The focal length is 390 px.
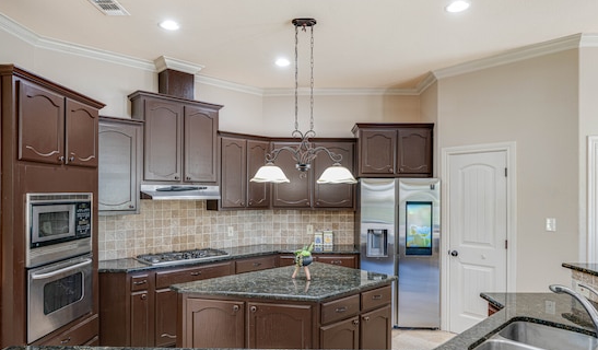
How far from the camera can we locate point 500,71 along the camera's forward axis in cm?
397

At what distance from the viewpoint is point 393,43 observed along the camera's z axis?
11.9ft

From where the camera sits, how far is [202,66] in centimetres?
436

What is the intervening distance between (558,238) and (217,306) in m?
3.05

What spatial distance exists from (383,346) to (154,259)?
227cm

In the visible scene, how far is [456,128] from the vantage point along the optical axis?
4299mm

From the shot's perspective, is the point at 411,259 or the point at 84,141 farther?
the point at 411,259

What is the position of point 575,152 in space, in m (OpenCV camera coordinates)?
(2.44, -0.20, 3.41)

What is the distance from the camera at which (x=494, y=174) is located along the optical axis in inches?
157

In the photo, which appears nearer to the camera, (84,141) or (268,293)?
(268,293)

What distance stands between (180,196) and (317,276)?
5.84 ft

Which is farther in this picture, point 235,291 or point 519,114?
point 519,114

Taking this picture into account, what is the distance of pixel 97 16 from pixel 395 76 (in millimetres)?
3107

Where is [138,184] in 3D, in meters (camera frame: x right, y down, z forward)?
(-1.54, 0.09, 3.78)

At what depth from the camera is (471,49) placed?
3.77 m

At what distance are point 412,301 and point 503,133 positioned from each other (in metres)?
2.04

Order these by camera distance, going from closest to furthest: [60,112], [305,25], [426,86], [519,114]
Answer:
[60,112]
[305,25]
[519,114]
[426,86]

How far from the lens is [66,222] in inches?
109

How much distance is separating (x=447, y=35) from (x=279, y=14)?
4.93ft

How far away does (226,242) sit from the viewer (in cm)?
483

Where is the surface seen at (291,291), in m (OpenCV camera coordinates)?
(-0.05, 0.77, 2.57)

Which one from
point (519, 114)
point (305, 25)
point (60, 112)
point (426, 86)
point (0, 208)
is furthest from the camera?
point (426, 86)

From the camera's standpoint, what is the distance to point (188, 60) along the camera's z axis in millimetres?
4203
